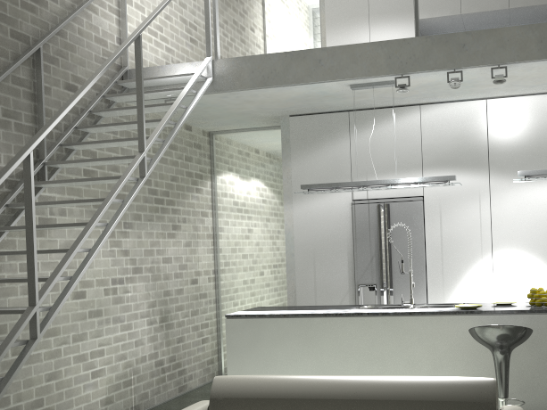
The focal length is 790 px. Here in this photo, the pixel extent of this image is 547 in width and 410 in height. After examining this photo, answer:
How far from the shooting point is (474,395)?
14.9ft

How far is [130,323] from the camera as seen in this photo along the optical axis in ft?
24.6

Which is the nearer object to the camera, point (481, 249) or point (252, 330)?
point (252, 330)

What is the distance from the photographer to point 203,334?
9.14 meters

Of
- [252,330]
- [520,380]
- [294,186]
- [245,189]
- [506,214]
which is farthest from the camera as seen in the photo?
[245,189]

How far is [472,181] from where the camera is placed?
319 inches

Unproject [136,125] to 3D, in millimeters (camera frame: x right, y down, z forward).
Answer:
(-1126, -651, 6576)

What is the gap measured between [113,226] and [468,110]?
14.0 ft

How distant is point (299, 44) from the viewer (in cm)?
1187

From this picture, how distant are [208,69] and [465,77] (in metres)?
2.33

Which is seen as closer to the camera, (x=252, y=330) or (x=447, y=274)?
(x=252, y=330)

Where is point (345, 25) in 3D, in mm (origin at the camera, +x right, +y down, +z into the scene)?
(974, -2407, 10769)

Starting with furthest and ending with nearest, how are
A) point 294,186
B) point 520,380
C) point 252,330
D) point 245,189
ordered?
point 245,189 → point 294,186 → point 252,330 → point 520,380

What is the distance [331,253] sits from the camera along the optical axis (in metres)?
8.51

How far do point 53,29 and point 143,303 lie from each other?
8.97 ft

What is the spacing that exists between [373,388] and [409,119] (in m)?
4.19

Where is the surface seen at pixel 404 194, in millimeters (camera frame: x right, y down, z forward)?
(1378, -106, 8300)

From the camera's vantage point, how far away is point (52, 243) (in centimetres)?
635

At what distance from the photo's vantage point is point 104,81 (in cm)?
733

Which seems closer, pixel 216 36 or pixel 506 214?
pixel 216 36

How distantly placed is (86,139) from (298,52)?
6.61ft

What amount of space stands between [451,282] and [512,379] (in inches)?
82.9

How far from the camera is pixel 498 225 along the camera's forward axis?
800 centimetres
